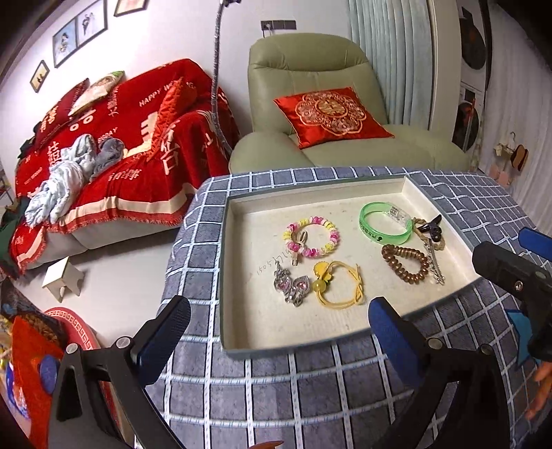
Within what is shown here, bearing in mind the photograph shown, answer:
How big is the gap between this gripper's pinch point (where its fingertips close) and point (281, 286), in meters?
0.084

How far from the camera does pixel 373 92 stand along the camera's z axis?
0.951 meters

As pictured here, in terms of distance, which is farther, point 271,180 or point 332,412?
point 271,180

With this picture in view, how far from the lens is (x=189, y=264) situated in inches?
9.75

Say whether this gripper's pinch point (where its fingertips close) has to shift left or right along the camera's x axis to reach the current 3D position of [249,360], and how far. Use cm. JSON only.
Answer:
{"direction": "left", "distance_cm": 2.5}

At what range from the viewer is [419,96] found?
0.781 m

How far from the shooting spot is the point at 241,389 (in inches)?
5.83

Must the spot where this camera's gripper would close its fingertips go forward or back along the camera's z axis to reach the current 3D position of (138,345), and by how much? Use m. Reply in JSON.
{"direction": "back", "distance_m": 0.069}

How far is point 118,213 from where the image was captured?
76.6 centimetres

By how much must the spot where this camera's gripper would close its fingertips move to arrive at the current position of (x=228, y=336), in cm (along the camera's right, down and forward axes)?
(-4.2, 4.9, 3.0)

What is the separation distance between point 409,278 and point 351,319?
0.080 metres

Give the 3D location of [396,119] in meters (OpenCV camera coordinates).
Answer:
(0.718, -0.714, 1.013)

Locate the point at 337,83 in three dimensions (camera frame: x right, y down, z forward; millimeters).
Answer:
(319, -830, 911)

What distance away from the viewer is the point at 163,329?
0.248 ft

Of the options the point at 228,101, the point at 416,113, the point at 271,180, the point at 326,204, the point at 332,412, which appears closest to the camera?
the point at 332,412

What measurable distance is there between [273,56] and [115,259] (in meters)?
1.507

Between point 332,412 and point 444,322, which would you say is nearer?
point 332,412

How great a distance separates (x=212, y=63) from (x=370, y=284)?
1.636 m

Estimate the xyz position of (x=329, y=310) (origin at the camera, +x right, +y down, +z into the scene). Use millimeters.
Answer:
(49, 71, 192)

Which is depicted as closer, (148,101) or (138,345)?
(138,345)

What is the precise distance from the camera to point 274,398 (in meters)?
0.140

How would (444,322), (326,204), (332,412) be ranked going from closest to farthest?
(332,412) → (444,322) → (326,204)

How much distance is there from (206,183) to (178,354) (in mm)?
321

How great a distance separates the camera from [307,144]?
762mm

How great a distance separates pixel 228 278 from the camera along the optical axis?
21.0 centimetres

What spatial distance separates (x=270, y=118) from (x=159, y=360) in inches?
43.11

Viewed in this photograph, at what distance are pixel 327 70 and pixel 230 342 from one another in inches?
51.08
